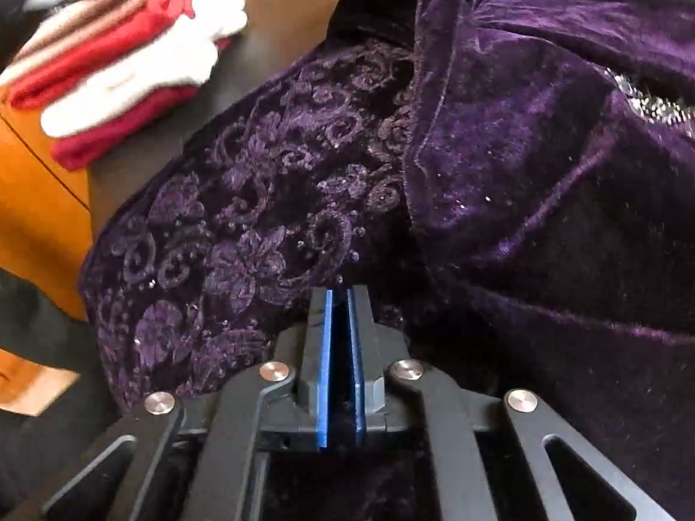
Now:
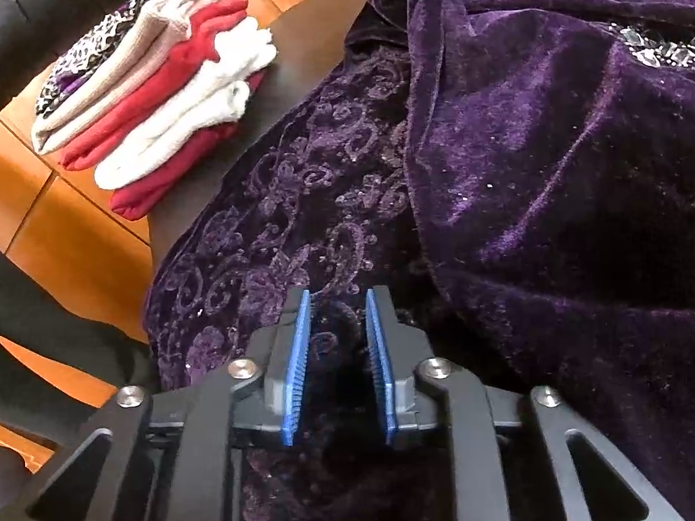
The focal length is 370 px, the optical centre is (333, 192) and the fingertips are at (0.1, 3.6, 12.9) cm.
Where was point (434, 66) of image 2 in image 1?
[443, 75]
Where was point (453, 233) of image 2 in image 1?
[450, 238]
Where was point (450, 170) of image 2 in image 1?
[445, 176]
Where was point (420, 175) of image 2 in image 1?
[416, 176]
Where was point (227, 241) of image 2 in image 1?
[188, 210]
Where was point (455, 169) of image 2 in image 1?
[450, 176]
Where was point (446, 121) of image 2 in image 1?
[442, 127]
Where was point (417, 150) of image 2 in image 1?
[416, 152]
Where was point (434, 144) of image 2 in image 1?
[429, 146]
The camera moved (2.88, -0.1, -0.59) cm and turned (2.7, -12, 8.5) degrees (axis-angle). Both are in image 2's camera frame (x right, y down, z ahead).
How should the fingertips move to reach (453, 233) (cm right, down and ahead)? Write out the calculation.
In image 1: (450, 238)
Lens distortion: small
With the camera's turn undone = (450, 238) rotated by (-2.7, 12, -8.5) degrees = (551, 235)
Shift in x = 551 - 453 = 98 px
Pixels from centre = 551 - 333 = 218 px
Depth = (focal length · move right - pixels from centre · move ahead) / shift = (370 · 2.88 - 218 · (-0.59)) / 98 = (1065.6 - (-128.62)) / 98 = 1194.22 / 98 = 12.2 cm
Right of the camera ≈ 4.1 cm
Down from the camera ≈ 1.4 cm
From the fingertips = (right, down, depth) - fingertips = (4.1, 1.4, 12.2) - (0.1, 3.6, 12.9) = (4.0, -2.2, -0.7) cm
Between the fingers? no
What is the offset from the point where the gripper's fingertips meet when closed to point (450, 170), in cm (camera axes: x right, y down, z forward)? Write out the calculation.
In image 1: (445, 176)
Lens distortion: small
With the camera's turn undone = (445, 176) rotated by (-2.7, 12, -8.5) degrees = (533, 169)
Shift in x = 533 - 450 = 83 px
Pixels from centre = 533 - 333 = 200 px
Depth = (focal length · move right - pixels from centre · move ahead) / shift = (370 · 2.88 - 200 · (-0.59)) / 83 = (1065.6 - (-118)) / 83 = 1183.6 / 83 = 14.3 cm
Right of the camera ≈ 4.7 cm
Down from the camera ≈ -0.9 cm
From the fingertips = (right, down, depth) - fingertips = (4.7, -0.9, 14.3) - (0.1, 3.6, 12.9) = (4.6, -4.5, 1.4) cm
Between the fingers? no
